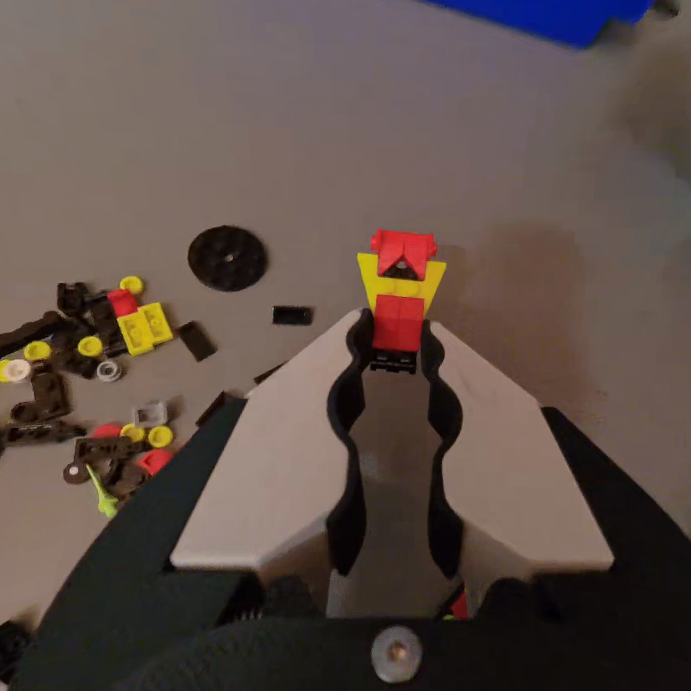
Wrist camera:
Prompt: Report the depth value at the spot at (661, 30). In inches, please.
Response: About 12.6 in.

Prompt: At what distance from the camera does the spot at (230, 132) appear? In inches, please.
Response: About 9.0 in.

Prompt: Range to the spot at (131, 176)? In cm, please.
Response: About 21.4 cm.

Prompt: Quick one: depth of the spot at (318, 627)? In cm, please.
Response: About 5.2 cm.

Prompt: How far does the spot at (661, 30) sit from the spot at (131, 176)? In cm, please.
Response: About 40.6 cm.

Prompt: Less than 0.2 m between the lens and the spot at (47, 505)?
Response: Yep.

